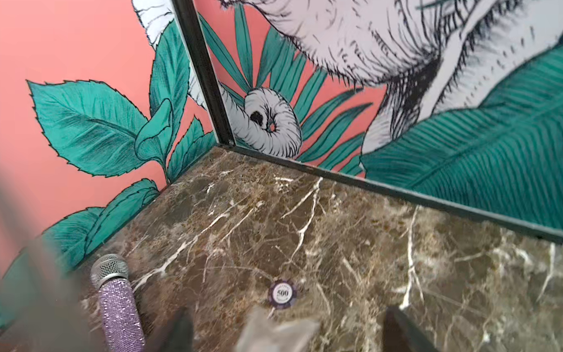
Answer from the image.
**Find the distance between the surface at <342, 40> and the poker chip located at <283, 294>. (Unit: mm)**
The distance is about 370 millimetres.

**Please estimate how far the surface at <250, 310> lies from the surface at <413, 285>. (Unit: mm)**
218 millimetres

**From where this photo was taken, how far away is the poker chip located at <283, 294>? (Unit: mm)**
Maybe 389 millimetres.

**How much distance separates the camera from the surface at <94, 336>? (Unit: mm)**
398 millimetres.

